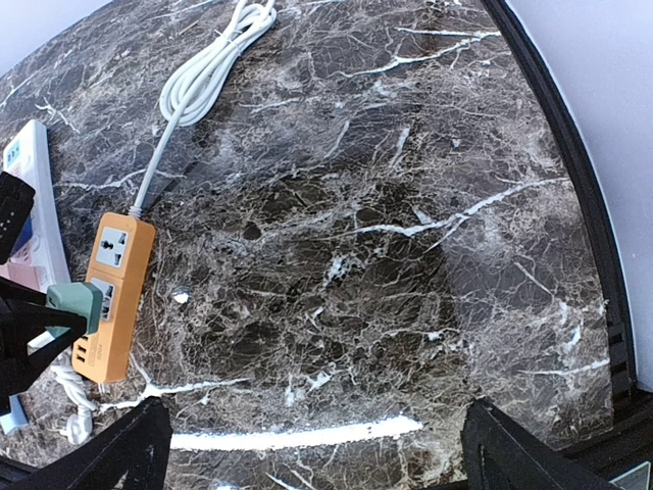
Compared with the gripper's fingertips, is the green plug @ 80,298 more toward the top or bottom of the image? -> The green plug @ 80,298 is nearer the top of the image than the gripper's fingertips.
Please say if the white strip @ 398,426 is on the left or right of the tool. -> From what I can see, right.
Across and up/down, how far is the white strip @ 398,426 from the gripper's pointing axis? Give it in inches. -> Go 2.5 inches right and 5.8 inches down.
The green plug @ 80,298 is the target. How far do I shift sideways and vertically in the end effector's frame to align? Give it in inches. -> Move the gripper 7.4 inches left and 2.0 inches down.
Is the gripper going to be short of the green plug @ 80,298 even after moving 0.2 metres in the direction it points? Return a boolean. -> false
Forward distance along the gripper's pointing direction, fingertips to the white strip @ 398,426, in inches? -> 3.9 inches more.
